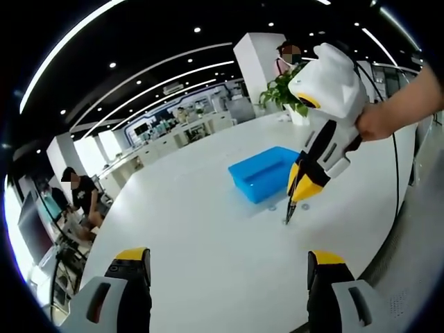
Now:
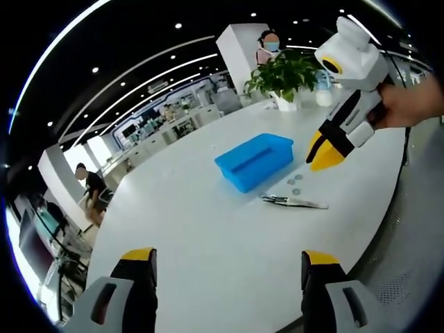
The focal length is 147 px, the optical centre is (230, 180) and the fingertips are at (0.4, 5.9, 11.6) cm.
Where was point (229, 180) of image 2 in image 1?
[241, 189]
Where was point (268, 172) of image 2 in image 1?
[280, 185]
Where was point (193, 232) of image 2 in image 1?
[201, 238]
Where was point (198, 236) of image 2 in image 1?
[205, 241]
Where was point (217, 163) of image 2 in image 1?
[230, 171]
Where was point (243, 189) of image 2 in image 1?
[253, 200]
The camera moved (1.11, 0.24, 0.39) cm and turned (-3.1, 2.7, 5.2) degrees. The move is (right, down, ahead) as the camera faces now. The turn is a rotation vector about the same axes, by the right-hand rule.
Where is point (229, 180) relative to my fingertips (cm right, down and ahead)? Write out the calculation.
In image 1: (241, 189)
Lens distortion: small
With the camera's turn undone = (241, 189) rotated by (3.1, -2.7, -5.2) degrees = (234, 180)
Disparity in x = 234 - 229 = 5 px, too small to triangulate
Depth ≈ 34.5 cm
Right of the camera ≈ -0.1 cm
Down from the camera ≈ -0.1 cm
Offset = (right, down, depth) - fingertips = (-0.1, -0.1, 34.5) - (0.4, 5.9, 11.6) = (-0.5, -6.0, 22.9) cm
Between the fingers? no
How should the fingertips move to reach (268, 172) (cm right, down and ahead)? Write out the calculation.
In image 1: (280, 185)
Lens distortion: small
With the camera's turn undone = (280, 185) rotated by (3.1, -2.7, -5.2) degrees = (272, 173)
Disparity in x = 272 - 268 = 4 px, too small to triangulate
Depth ≈ 31.6 cm
Right of the camera ≈ 8.5 cm
Down from the camera ≈ -1.8 cm
Offset = (right, down, depth) - fingertips = (8.5, -1.8, 31.6) - (0.4, 5.9, 11.6) = (8.1, -7.7, 20.0) cm
Between the fingers? no
